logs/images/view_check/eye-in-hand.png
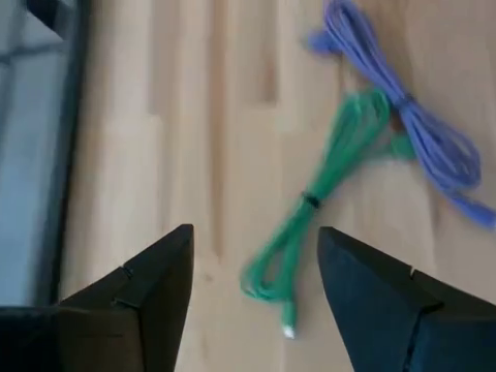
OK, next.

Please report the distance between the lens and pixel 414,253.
216 mm
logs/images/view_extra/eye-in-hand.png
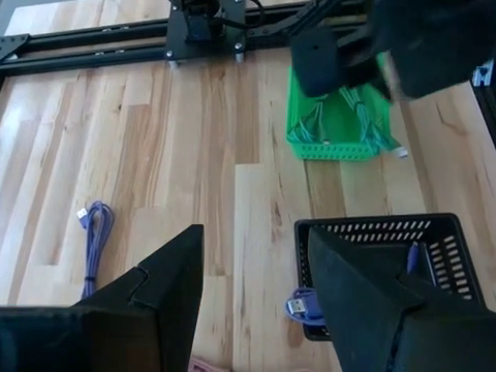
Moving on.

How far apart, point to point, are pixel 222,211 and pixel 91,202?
185 mm
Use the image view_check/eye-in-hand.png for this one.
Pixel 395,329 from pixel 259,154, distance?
204 mm
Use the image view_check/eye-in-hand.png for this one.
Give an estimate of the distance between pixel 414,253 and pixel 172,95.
232 mm
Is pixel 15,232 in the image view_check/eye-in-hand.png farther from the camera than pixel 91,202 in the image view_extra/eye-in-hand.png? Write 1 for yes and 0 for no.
0
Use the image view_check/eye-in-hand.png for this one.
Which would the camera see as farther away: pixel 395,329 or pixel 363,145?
pixel 363,145
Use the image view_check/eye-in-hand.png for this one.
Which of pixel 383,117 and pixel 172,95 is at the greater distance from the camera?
pixel 172,95
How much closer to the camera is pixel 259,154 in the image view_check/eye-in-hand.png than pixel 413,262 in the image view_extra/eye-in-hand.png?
103 mm
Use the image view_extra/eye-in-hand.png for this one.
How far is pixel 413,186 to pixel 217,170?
244 mm
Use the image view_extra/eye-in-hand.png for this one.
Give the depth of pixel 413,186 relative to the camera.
412 mm
